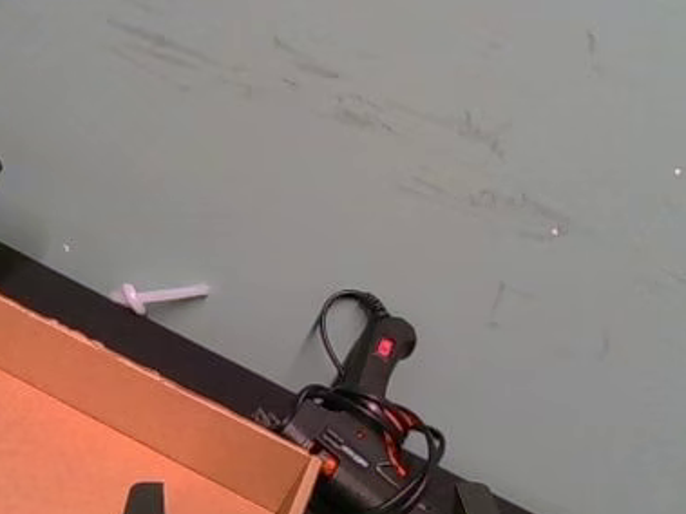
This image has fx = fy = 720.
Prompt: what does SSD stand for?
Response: Solid-state drive

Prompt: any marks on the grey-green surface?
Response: Yes, it has dark scuffs and smudges, mostly across the upper part.

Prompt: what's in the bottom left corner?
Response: It's an open cardboard box, only partly in view.

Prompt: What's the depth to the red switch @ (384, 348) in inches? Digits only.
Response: 14.9

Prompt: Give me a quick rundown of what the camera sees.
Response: A grey-green surface with a black strip along its edge runs across the view. An open cardboard box sits at the lower left, and a black and red corded tool with its cable wrapped around it lies at the bottom centre. A small pale plastic-looking piece lies near the black strip on the left.

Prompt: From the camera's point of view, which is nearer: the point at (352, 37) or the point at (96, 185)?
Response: point at (352, 37)

